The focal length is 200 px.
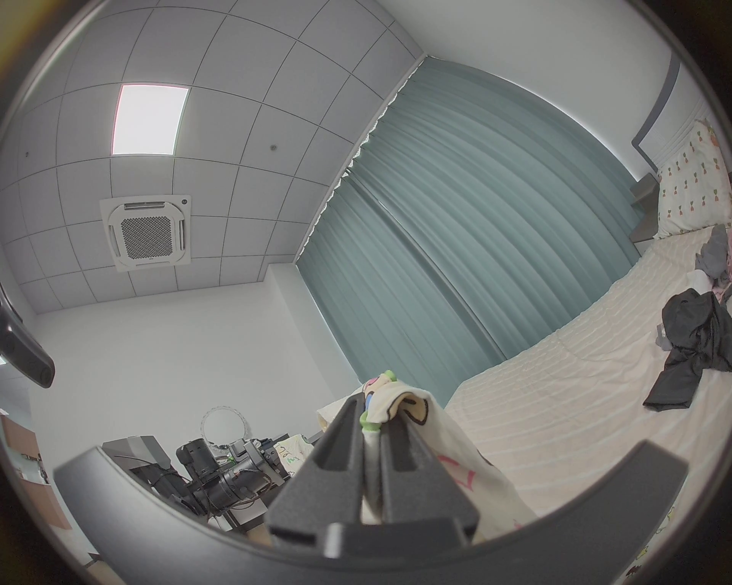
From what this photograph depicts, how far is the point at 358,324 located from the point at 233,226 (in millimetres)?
1897

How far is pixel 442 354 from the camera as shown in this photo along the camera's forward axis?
1686 mm

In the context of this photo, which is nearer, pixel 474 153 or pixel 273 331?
pixel 474 153

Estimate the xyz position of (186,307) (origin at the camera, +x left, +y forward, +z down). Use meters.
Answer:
(2.386, 2.054, 0.194)

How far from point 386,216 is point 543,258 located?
55.54 inches

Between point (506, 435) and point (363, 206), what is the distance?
2.194 metres

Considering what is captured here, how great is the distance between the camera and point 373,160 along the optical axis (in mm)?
1898

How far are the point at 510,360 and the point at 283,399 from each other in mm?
2360

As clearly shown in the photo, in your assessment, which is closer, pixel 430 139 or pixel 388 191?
pixel 430 139

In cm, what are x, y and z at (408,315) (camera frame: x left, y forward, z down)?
(-41.0, 187.7, 21.9)

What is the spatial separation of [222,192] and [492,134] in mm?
2483

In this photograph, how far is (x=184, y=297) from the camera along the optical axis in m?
2.108

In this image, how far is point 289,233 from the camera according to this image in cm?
258.9

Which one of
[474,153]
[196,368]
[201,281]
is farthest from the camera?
[201,281]

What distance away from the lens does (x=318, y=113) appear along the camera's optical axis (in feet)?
4.757

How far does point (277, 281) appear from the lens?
2.740m

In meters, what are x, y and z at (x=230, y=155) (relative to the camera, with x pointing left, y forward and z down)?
(1.223, 1.341, -1.246)

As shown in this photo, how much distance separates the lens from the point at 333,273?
2.529 meters

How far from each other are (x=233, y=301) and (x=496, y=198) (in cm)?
327.4

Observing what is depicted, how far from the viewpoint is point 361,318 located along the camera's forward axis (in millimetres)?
2296

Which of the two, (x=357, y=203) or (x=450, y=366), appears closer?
(x=450, y=366)

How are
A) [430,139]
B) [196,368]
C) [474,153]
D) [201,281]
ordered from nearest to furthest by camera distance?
[474,153], [430,139], [196,368], [201,281]

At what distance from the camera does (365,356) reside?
2.328 metres
